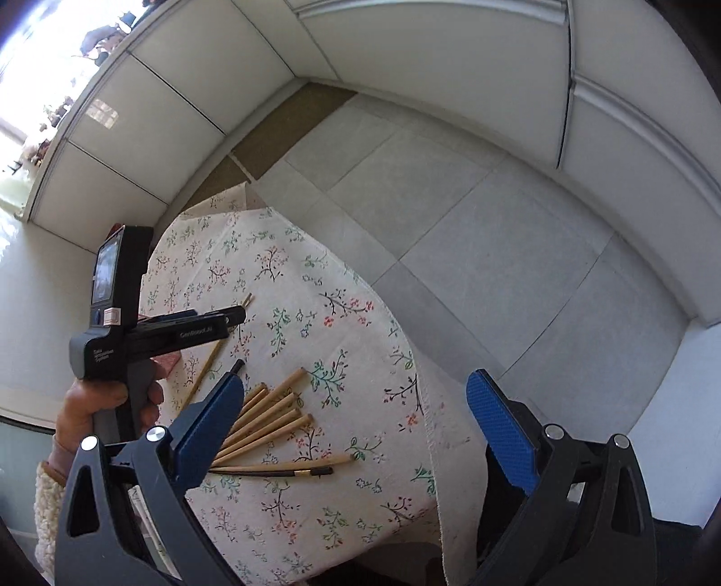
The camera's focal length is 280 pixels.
Q: Judge whether the black chopstick @ column 289, row 473 lies more than 17 cm away from the camera.
A: Yes
Q: Say how far the black chopstick @ column 289, row 473 is from the tablecloth @ column 316, row 316. (Unit: cm)
A: 16.7 cm
Q: How far does the tablecloth @ column 316, row 316 lie from the point of view of this shot, in cm?
A: 27.5 cm
